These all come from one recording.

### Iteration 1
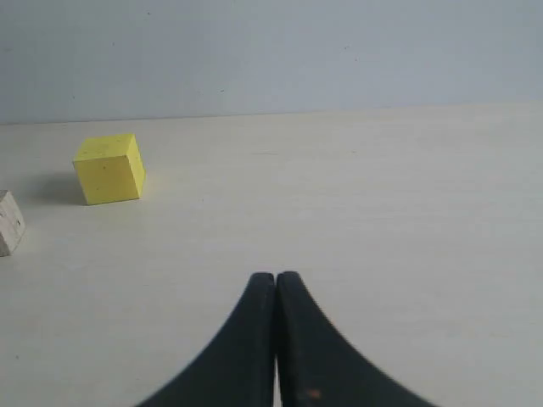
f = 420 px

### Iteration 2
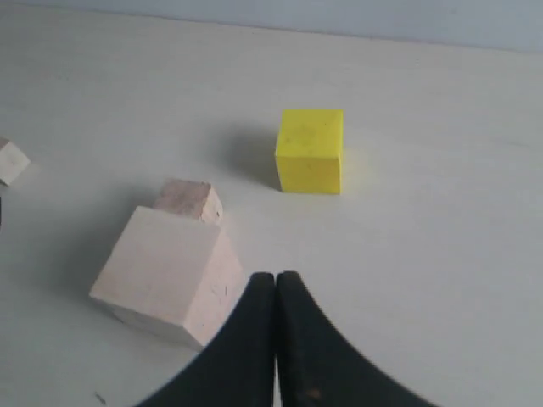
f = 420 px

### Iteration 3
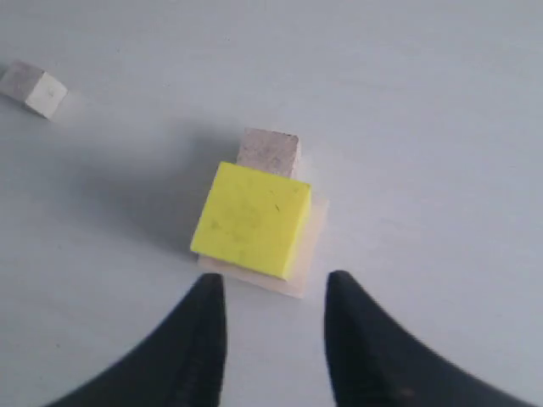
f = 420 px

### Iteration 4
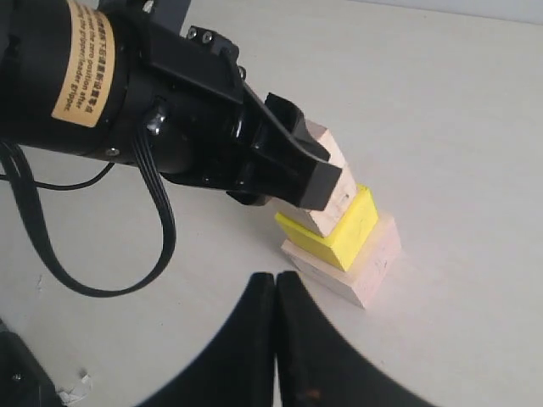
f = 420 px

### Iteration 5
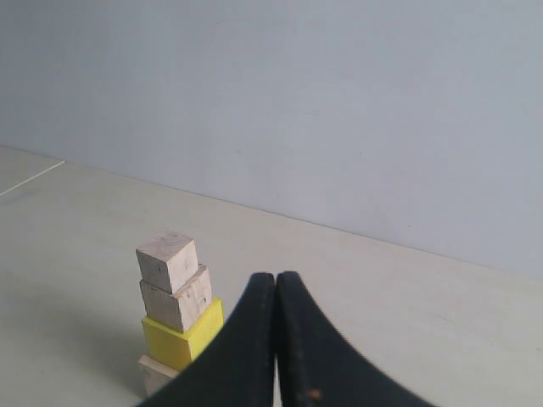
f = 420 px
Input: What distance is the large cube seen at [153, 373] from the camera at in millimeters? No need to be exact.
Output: 458 millimetres or so.
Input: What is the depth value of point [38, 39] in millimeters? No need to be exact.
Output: It's roughly 926 millimetres from the lens.
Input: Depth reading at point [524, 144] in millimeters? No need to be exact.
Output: The camera is 576 millimetres from point [524, 144].
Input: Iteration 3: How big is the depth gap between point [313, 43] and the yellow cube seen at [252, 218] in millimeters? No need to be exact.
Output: Around 185 millimetres deeper.
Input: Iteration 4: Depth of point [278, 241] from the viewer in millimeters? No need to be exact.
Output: It's about 513 millimetres away.
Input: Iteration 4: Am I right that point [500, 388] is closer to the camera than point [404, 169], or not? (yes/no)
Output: yes
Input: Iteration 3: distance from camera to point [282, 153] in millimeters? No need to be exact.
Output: It's 357 millimetres away.
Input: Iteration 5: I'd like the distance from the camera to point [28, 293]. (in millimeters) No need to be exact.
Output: It's roughly 676 millimetres from the lens.
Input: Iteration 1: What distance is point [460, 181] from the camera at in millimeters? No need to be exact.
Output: I'd estimate 495 millimetres.
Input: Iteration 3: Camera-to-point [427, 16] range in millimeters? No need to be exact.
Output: 433 millimetres from the camera.
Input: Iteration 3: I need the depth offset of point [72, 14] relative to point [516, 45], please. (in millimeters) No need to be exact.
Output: Roughly 73 millimetres.
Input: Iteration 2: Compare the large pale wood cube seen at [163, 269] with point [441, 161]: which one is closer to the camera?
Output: That would be the large pale wood cube seen at [163, 269].
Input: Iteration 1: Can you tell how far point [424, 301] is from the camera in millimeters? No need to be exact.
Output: That's 345 millimetres.
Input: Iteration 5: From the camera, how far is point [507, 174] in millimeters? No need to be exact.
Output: Approximately 605 millimetres.
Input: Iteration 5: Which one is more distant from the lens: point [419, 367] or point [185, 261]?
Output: Point [419, 367] is further.
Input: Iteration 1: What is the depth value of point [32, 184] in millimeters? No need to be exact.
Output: Its depth is about 544 millimetres.
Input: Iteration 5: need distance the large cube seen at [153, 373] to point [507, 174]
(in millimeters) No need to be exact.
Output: They're about 537 millimetres apart.
